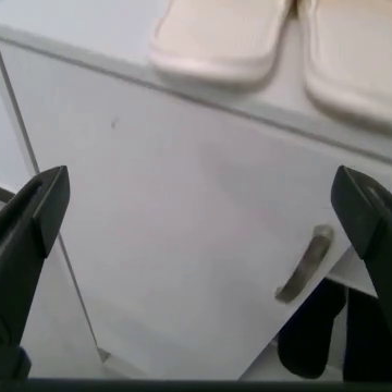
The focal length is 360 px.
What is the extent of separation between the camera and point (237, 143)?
0.772 ft

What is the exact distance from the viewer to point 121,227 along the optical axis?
0.356m

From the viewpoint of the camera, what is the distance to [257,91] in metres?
0.217

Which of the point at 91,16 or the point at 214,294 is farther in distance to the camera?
the point at 214,294

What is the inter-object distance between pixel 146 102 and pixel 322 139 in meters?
0.115

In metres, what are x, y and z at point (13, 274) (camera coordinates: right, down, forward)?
(-0.045, 0.019, 0.085)

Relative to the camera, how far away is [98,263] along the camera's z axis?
43.9 cm

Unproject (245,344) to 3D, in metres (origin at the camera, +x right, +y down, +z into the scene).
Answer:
(0.061, 0.184, 0.443)

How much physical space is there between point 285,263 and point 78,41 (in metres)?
0.231

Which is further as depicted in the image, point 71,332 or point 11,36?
point 71,332

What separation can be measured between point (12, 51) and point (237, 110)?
0.166 m

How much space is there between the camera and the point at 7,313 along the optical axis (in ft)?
0.268

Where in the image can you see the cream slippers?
(360, 54)

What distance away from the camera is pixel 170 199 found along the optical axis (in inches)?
11.75

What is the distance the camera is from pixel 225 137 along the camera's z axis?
0.235 meters

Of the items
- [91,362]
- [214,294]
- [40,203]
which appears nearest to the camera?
[40,203]

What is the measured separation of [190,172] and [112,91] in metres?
0.081

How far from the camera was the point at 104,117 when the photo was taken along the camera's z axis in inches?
10.21
